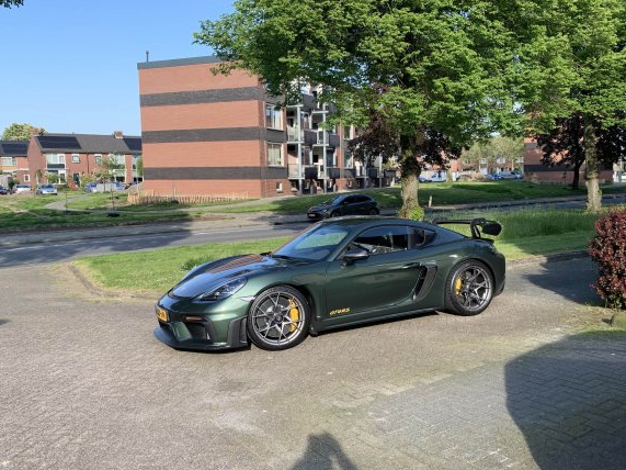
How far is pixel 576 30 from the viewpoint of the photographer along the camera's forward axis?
18.1 metres

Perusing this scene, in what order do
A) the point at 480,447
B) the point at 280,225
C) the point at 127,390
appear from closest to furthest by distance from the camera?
the point at 480,447 < the point at 127,390 < the point at 280,225

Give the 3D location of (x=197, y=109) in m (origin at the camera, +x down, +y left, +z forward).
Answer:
(-10.59, 9.70, 51.21)

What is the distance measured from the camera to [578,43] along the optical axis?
18907 millimetres

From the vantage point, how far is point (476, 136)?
1931 centimetres

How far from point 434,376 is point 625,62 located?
64.3ft

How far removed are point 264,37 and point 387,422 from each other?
1490 cm

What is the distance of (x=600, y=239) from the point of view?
738cm

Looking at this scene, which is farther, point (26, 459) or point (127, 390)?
point (127, 390)

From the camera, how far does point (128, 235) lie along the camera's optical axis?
25.5 meters

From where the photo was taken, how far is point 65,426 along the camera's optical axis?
4.54 meters

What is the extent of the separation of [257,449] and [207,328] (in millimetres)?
2211

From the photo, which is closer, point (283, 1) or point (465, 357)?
point (465, 357)

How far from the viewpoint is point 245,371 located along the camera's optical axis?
578cm

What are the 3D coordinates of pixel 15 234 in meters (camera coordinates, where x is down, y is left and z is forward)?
(-0.01, 12.48, 25.66)

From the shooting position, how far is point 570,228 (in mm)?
17411

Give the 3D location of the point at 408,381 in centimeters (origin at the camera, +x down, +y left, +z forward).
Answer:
(132, -86, 530)

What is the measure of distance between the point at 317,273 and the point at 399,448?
286cm

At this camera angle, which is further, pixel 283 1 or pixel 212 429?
pixel 283 1

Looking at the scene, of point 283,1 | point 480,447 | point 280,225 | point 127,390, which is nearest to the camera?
point 480,447

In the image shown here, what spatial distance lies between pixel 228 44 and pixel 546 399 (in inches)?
666

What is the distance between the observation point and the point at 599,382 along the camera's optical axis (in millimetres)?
5000

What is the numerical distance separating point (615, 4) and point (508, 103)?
6978mm
